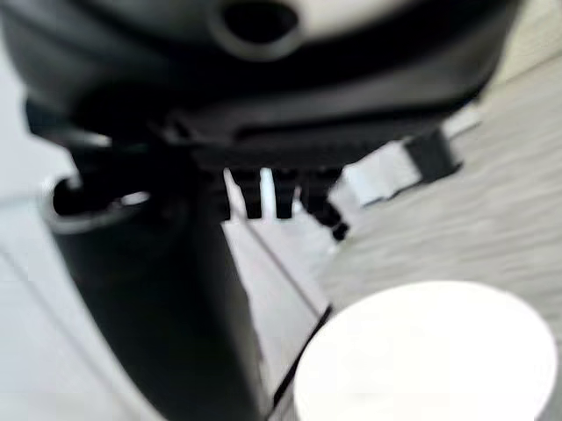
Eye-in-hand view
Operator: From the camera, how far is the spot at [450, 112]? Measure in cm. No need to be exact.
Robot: 6 cm, roughly.
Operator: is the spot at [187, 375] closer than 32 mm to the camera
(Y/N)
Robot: N
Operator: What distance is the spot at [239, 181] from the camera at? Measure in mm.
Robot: I'd say 123 mm.
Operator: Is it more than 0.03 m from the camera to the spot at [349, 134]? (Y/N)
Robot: Y
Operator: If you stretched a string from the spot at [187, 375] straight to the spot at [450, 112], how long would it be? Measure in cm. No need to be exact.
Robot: Estimated: 10 cm.
